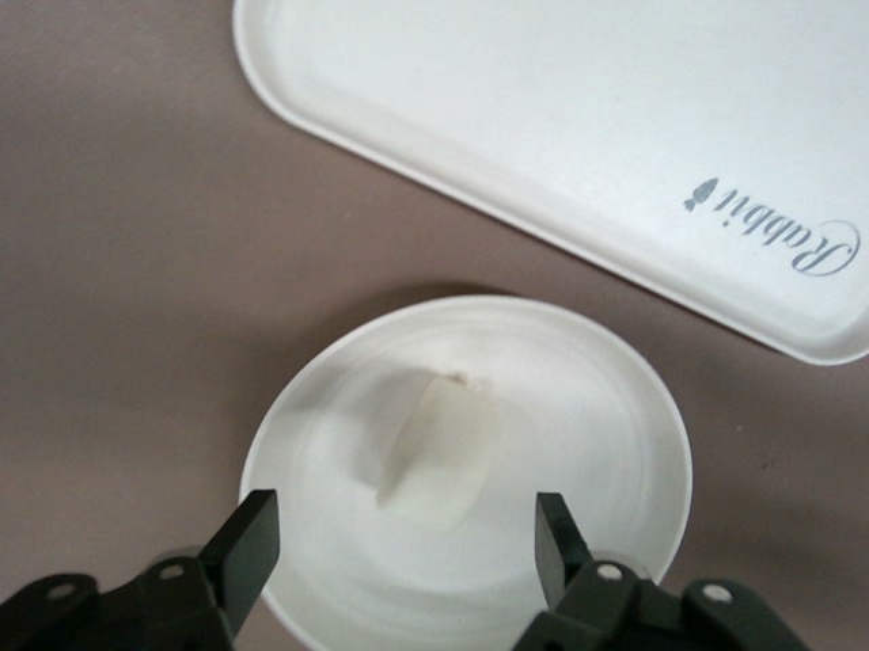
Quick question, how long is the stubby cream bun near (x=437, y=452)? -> about 0.061 meters
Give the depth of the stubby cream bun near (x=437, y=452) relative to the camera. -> about 0.207 meters
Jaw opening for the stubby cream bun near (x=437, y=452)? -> about 0.040 meters
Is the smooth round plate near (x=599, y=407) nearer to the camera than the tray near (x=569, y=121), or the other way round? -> the tray
